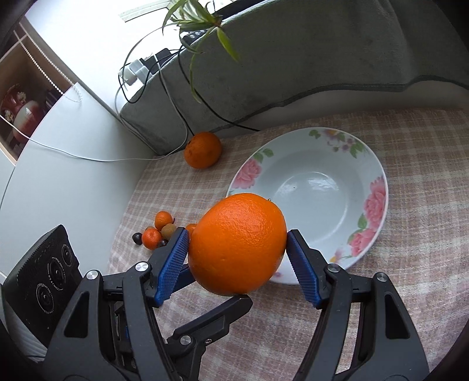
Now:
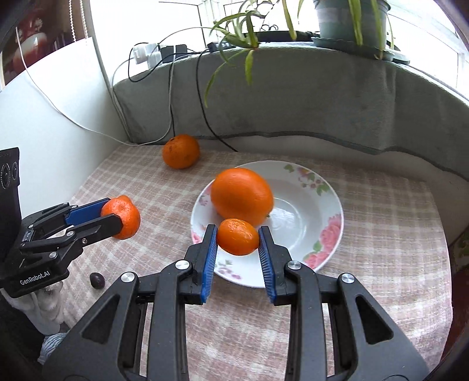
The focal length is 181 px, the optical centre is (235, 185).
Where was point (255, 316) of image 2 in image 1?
[304, 310]
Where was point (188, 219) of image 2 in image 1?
hidden
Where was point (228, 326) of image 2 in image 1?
[277, 324]
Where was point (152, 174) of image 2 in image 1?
[184, 181]
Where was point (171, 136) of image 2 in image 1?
[190, 137]
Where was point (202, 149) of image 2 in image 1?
[223, 140]
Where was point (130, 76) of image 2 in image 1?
[128, 99]
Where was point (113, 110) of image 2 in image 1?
[130, 133]
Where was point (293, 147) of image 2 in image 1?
[314, 107]
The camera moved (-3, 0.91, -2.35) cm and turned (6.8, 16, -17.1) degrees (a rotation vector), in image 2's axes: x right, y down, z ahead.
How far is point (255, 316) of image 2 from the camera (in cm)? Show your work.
Same point in image 1: (304, 310)
Lens distortion: too large to triangulate
Depth ≈ 14.5 cm
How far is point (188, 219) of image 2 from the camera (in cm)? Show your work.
Same point in image 1: hidden, so can't triangulate
Depth ≈ 25.3 cm
